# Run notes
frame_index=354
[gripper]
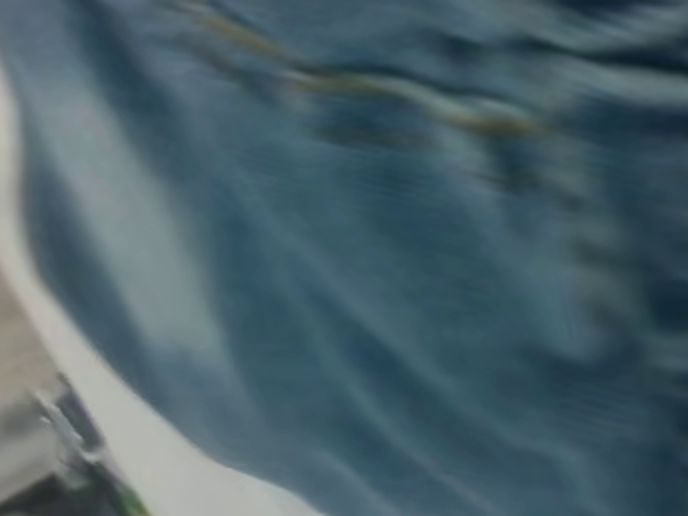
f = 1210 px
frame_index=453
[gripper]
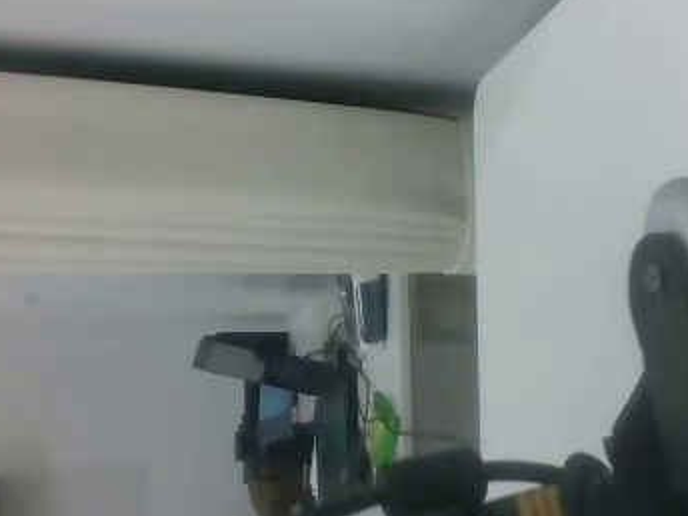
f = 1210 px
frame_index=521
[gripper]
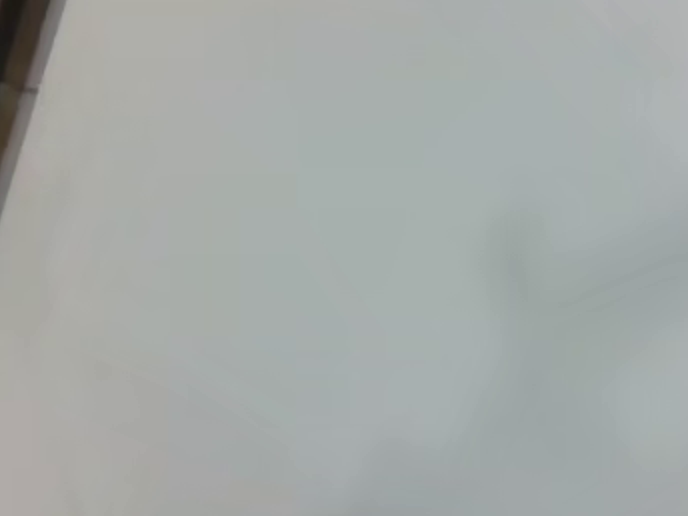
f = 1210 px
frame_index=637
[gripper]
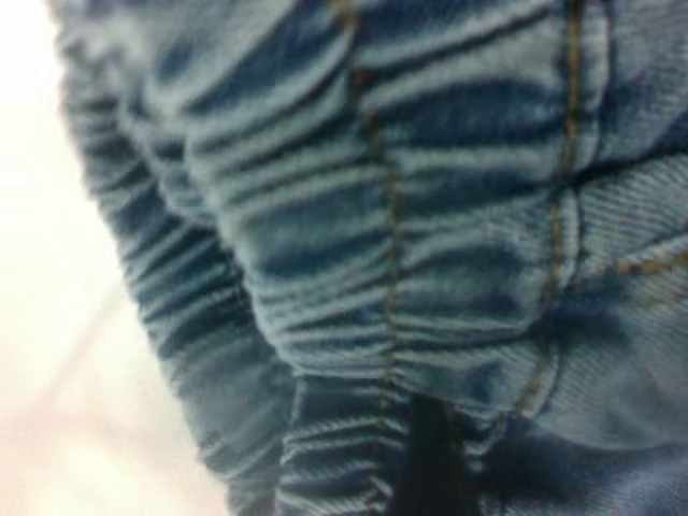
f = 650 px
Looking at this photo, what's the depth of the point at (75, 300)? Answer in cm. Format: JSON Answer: {"value_cm": 22.1}
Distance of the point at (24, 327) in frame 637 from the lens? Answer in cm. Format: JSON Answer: {"value_cm": 23.5}
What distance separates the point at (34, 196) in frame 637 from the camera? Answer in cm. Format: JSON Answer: {"value_cm": 20.1}
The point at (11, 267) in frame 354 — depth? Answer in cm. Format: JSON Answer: {"value_cm": 96.6}
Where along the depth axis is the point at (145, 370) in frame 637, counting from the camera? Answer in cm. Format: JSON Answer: {"value_cm": 23.5}
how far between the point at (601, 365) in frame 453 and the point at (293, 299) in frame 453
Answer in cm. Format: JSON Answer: {"value_cm": 218.0}
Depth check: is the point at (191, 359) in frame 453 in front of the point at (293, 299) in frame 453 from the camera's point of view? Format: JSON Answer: {"value": false}
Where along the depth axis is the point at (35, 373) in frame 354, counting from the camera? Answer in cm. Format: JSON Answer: {"value_cm": 115.1}
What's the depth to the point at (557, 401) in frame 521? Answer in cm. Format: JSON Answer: {"value_cm": 37.6}
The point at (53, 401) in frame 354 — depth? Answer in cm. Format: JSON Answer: {"value_cm": 193.9}
